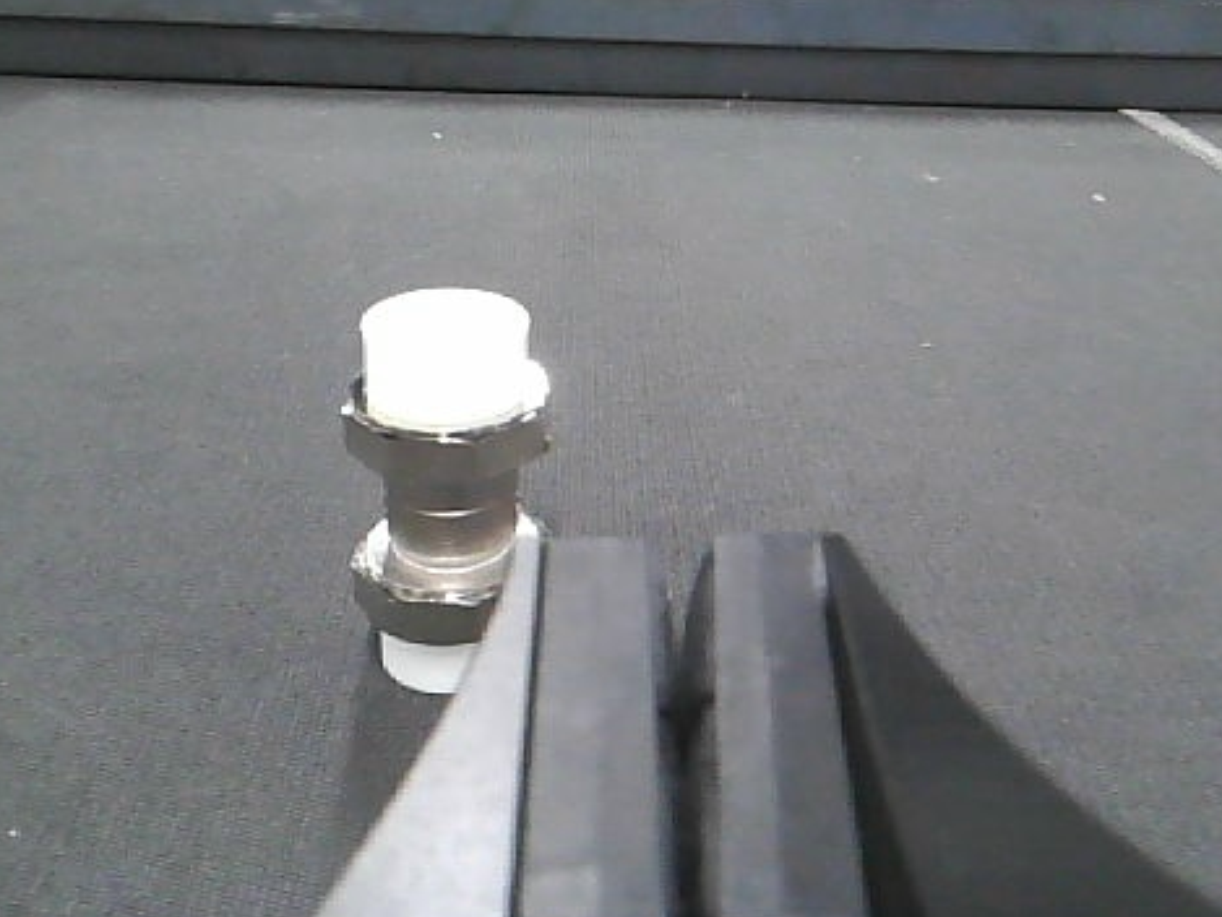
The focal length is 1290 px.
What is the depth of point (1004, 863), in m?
0.072
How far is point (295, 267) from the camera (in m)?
0.579
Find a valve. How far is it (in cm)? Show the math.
Pixel: (449, 478)
Opposite edges: (445, 287), (445, 694)
Size in the image = 694 - 287 = 407 px
Real size: about 10.1 cm
Distance = focal length * real size / size in the image = 1290 * 10.1 / 407 = 32.0 cm
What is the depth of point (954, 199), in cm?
71.1
